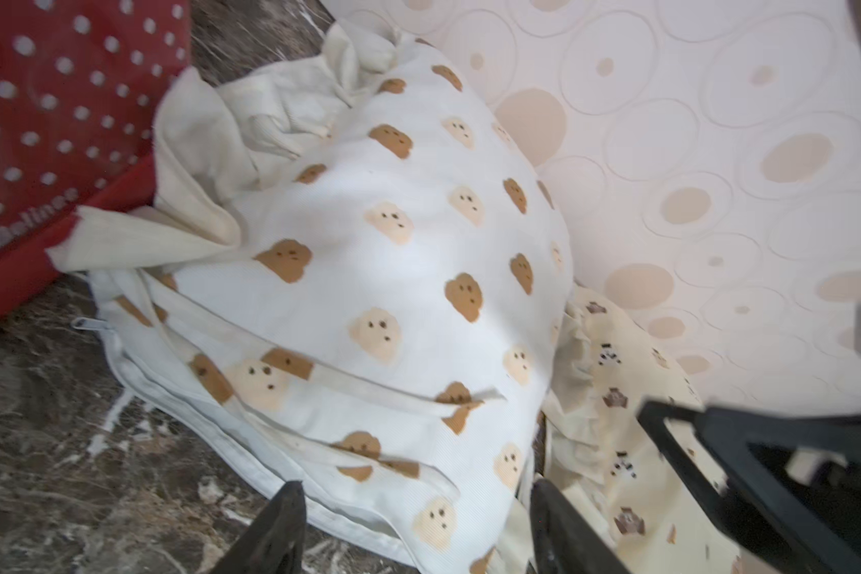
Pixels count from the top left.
how wide the fabric seen at 343,311 is?
34.0 centimeters
Say the depth of the fabric seen at 343,311.
23.8 centimeters
What's the camera depth reading for the tan blob seen at 792,162?
42.0 centimeters
